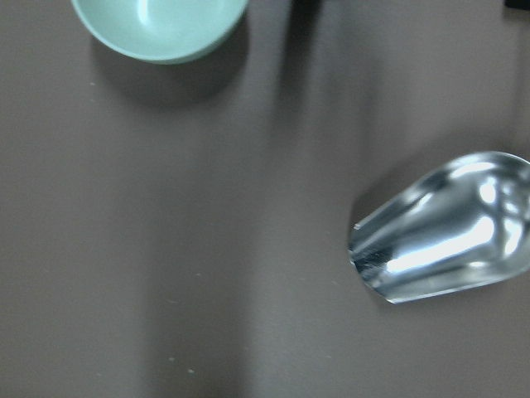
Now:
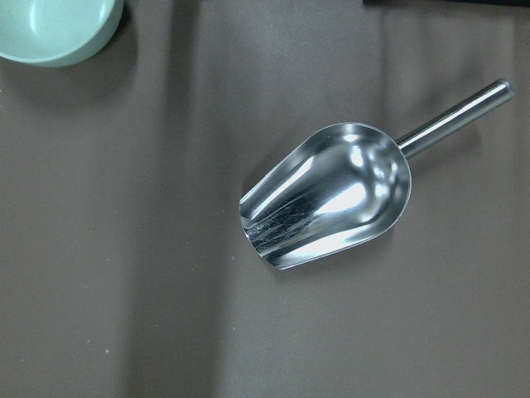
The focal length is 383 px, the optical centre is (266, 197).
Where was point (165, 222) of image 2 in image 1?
[264, 239]
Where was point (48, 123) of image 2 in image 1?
[145, 121]
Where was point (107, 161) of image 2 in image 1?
[206, 168]
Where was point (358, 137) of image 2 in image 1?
[494, 168]
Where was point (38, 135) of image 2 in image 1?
[133, 134]
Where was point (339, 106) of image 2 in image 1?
[465, 130]
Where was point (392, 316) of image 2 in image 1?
[498, 357]
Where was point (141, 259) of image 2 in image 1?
[236, 275]
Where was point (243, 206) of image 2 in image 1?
[355, 231]
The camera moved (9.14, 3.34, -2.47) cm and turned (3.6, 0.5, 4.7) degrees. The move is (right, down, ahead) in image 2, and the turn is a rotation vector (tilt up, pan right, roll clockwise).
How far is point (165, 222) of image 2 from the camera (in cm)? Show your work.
In image 1: (264, 239)
Lens distortion: small
Without the rotation = (264, 239) rotated by (-3.6, -0.5, -4.7) degrees = (265, 264)
Shift in x = 265 − 165 = 100 px
Pixels from centre = 265 − 266 = -1 px
Depth = (focal length × move right − pixels from centre × move ahead) / shift = (383 × 9.14 − (-1) × (-2.47)) / 100 = (3500.62 − 2.47) / 100 = 3498.15 / 100 = 35.0 cm
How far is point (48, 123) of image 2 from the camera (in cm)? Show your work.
In image 1: (145, 121)
Lens distortion: small
Without the rotation = (145, 121) rotated by (-3.6, -0.5, -4.7) degrees = (138, 156)
Shift in x = 138 − 48 = 90 px
Pixels from centre = 138 − 266 = -128 px
Depth = (focal length × move right − pixels from centre × move ahead) / shift = (383 × 9.14 − (-128) × (-2.47)) / 90 = (3500.62 − 316.16) / 90 = 3184.46 / 90 = 35.4 cm
